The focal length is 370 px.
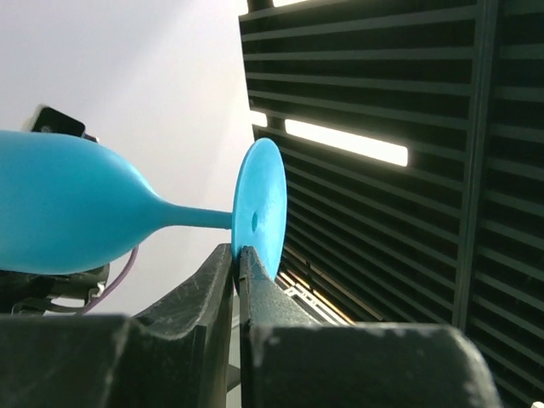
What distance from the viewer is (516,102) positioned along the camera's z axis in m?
1.543

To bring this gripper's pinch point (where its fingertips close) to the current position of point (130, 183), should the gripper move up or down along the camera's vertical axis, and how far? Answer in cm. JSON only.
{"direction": "up", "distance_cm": 2.7}

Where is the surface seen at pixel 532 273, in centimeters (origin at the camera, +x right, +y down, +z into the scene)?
(121.8, 32.5, 177.6)

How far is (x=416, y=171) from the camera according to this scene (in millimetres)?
2012

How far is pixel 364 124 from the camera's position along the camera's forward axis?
7.329 ft

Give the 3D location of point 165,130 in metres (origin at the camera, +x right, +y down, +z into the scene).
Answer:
(-0.229, -0.157, 0.775)

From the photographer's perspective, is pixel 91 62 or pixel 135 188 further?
pixel 91 62

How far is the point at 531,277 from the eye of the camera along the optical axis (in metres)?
1.862

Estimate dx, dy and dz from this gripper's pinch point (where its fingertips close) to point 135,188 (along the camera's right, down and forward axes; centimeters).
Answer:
(-4.3, -2.5, 0.2)

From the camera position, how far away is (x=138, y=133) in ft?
2.438

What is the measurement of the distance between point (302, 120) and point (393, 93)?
2.783ft

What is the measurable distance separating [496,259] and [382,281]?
0.824m

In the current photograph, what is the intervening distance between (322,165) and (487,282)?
4.002ft

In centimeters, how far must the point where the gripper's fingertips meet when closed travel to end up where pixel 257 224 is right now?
1.6

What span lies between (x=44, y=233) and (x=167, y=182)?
69.6cm

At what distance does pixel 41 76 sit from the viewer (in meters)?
0.611

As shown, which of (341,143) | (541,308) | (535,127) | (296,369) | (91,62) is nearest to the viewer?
(296,369)

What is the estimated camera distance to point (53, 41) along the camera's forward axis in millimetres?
608

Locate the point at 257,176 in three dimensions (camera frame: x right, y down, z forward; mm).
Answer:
(-6, -11, 154)

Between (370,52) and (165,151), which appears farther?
(370,52)

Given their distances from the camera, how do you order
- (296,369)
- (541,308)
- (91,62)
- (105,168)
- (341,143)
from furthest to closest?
(341,143) > (541,308) > (91,62) > (105,168) > (296,369)

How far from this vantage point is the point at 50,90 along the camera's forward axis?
24.62 inches

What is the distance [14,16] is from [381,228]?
2195mm

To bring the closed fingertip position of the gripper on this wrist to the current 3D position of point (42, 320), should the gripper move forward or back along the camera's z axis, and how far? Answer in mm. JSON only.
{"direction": "back", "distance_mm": 117}

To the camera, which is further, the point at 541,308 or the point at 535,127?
the point at 541,308

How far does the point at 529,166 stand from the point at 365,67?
0.952 m

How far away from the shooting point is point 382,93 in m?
2.048
